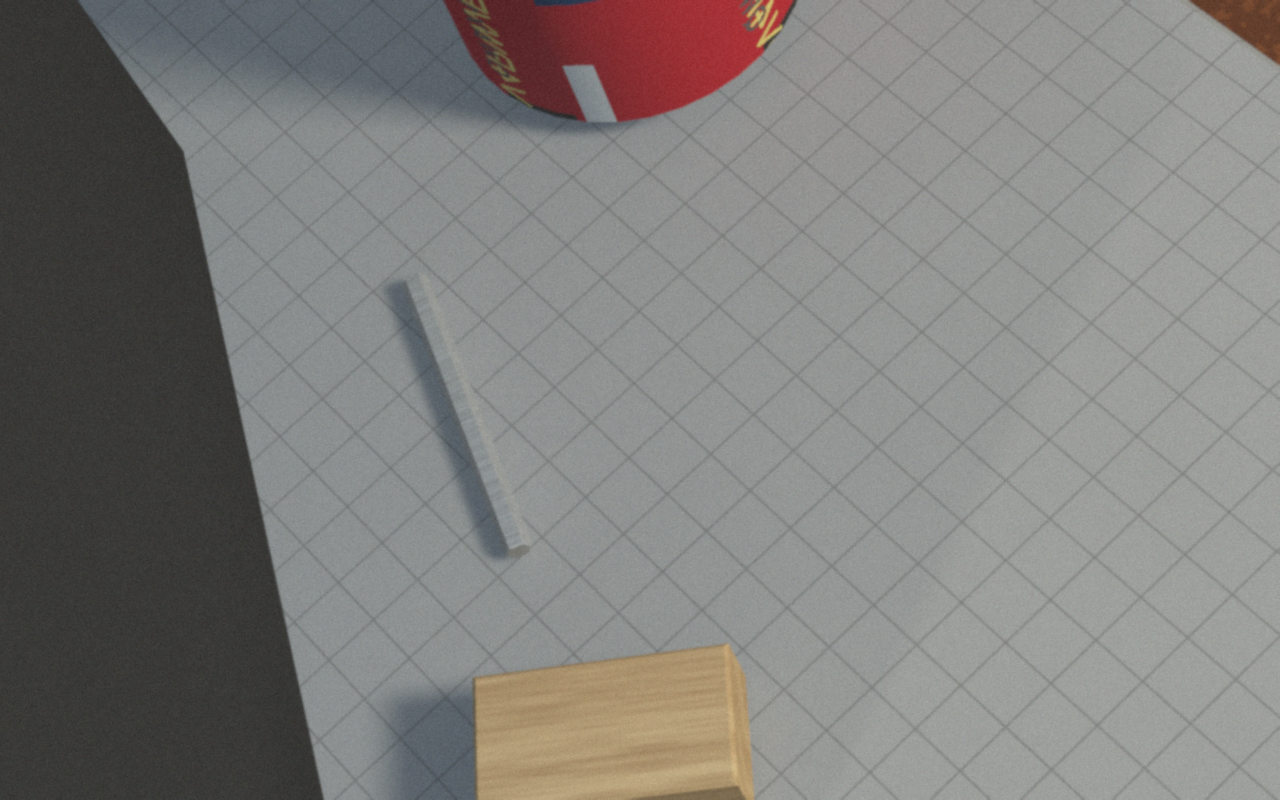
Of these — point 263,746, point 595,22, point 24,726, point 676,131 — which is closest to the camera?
point 24,726

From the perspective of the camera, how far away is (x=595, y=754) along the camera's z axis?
0.441 metres

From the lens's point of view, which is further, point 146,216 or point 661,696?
point 146,216

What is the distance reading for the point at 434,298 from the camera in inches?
19.83

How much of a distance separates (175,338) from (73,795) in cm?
15.0

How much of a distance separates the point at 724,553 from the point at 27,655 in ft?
0.523

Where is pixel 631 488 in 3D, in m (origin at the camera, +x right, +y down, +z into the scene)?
(-0.002, 0.016, 0.480)

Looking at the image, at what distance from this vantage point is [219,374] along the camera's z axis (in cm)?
49.9

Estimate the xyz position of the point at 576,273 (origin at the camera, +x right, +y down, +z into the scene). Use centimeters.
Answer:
(-1.2, -2.3, 50.3)

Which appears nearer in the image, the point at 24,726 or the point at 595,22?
the point at 24,726

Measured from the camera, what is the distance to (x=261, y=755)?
43.5 centimetres

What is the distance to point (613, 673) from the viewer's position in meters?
0.446

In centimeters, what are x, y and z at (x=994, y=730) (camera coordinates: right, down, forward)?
(5.8, 5.4, 44.4)

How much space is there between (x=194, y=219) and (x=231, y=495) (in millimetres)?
72

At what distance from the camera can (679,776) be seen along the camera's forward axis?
43.6 centimetres

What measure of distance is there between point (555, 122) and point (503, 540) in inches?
3.51

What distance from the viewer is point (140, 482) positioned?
16.53 inches

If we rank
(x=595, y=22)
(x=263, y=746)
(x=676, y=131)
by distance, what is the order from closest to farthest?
1. (x=263, y=746)
2. (x=595, y=22)
3. (x=676, y=131)

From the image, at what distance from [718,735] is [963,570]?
0.053 meters

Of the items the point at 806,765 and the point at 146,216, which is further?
the point at 146,216

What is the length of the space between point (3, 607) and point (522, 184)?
0.198m

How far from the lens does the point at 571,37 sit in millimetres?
484

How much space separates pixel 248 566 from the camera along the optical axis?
47.0 cm
